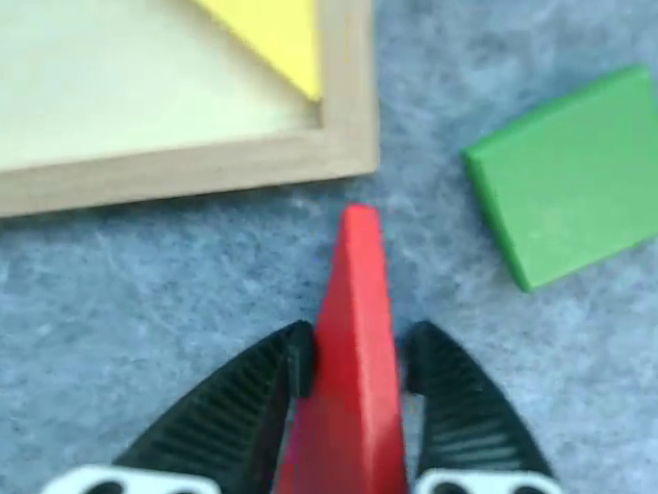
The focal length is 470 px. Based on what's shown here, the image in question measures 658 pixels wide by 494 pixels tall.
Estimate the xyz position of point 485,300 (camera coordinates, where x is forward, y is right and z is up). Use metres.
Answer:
(0.129, 0.043, -0.015)

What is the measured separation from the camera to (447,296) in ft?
0.424

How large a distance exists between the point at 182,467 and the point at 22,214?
0.283ft

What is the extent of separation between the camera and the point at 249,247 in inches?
4.94

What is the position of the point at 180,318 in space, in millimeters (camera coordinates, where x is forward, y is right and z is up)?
(135, -42, -20)

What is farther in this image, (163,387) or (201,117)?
(163,387)

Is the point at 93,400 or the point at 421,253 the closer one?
the point at 421,253

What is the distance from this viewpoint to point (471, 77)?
109 mm

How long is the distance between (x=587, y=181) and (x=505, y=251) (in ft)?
0.079

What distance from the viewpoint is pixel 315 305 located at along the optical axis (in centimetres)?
13.1

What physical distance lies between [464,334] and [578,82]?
7.0 cm

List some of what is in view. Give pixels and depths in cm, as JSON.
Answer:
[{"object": "green square", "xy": [574, 174], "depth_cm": 10.5}]

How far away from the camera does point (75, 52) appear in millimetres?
111

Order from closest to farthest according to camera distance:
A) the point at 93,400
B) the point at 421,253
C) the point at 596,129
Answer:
1. the point at 596,129
2. the point at 421,253
3. the point at 93,400

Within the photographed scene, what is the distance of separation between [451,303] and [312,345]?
0.040 metres

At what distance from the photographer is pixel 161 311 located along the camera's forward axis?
13.4 cm

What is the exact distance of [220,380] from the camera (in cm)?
9.9

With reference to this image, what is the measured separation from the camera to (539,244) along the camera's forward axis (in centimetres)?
11.1
